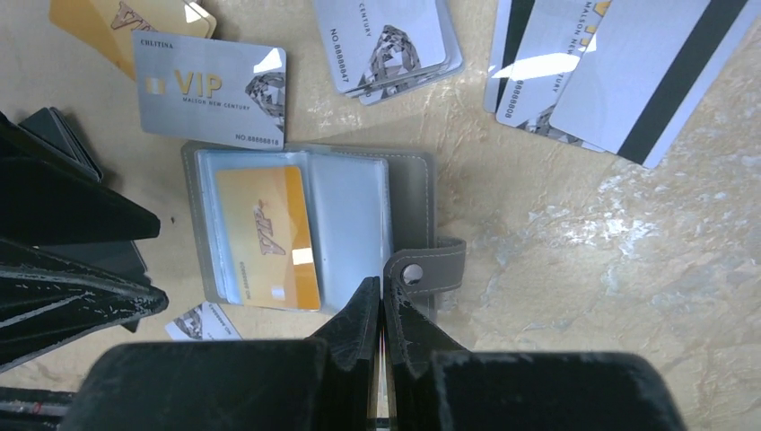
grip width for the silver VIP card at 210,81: 5 centimetres
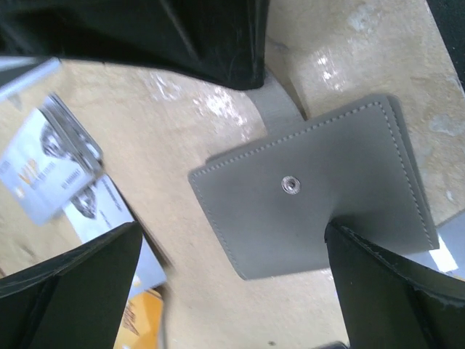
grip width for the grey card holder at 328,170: 7 centimetres
